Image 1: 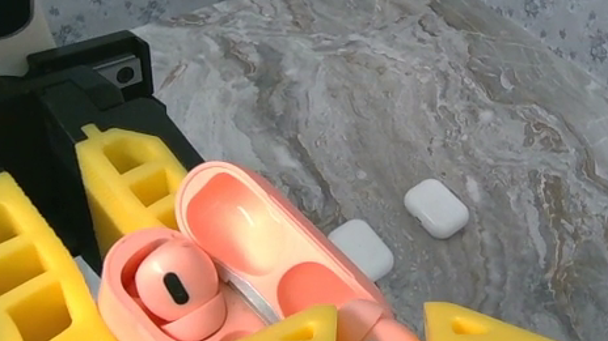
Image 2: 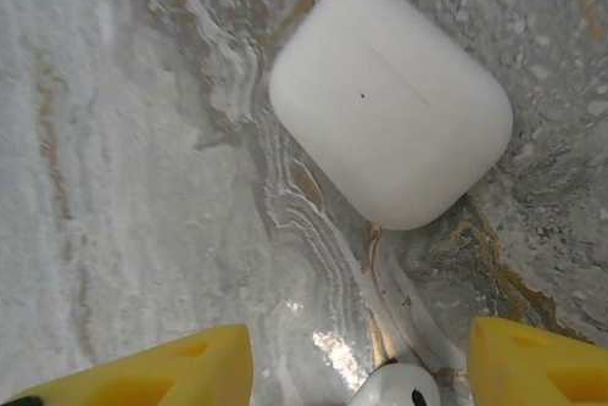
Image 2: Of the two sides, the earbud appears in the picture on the right.
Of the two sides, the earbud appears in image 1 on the left.
